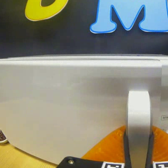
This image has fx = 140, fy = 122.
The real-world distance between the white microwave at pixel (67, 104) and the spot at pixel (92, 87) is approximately 4.2 centimeters.
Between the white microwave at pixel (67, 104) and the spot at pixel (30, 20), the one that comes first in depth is the white microwave at pixel (67, 104).
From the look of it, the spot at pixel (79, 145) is 17.9 centimeters from the camera.
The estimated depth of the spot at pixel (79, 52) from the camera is 53.8 centimeters.
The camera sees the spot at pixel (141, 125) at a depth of 11.0 centimeters.
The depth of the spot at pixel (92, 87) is 15.2 centimeters.
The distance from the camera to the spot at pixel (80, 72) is 15.2 centimeters.
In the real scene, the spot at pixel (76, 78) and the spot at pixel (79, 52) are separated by 40.6 centimeters, point to point.
